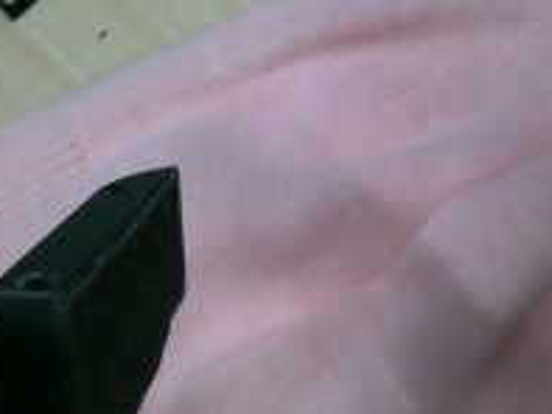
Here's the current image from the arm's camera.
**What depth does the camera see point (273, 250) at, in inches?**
6.6 inches.

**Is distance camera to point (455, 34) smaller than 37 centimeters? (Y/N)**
Y.

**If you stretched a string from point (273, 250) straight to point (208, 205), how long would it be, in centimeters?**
2.4 centimeters.

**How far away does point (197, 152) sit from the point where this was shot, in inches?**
7.4 inches.

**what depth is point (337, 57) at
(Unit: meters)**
0.182 meters.

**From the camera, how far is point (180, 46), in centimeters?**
20.1 centimeters.

